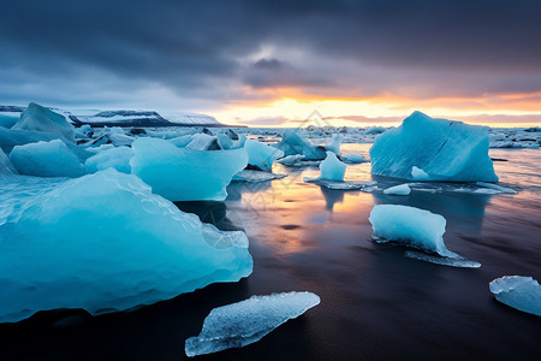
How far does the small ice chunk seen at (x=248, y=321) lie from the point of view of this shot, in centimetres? Around 135.8 cm.
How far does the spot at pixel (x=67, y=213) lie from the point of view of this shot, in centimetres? Around 144.7 cm.
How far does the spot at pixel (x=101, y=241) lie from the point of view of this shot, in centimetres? Around 145.7 cm.
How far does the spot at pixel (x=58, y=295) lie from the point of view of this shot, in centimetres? Around 142.3 cm.
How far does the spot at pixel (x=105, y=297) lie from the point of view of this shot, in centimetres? Around 146.6 cm.
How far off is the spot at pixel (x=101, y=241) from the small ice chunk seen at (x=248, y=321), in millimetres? Just about 693 mm.
